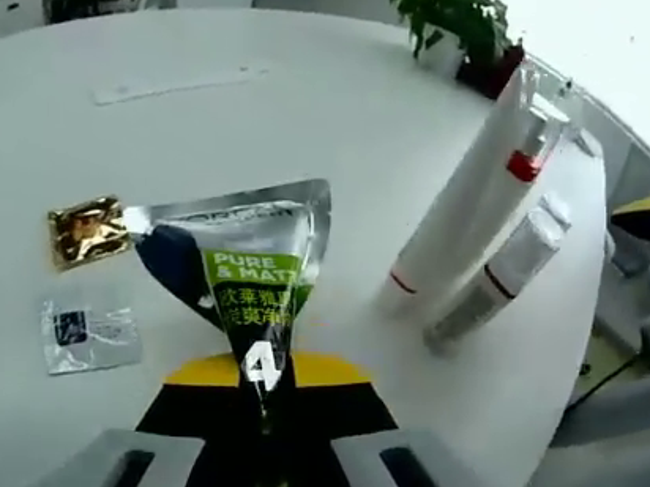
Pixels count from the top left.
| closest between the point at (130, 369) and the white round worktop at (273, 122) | The point at (130, 369). |
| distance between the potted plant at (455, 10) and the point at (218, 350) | 90.0cm. |
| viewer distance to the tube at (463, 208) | 16.6cm. |
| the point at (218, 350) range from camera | 18.7cm. |
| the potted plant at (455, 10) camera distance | 65.8cm. |
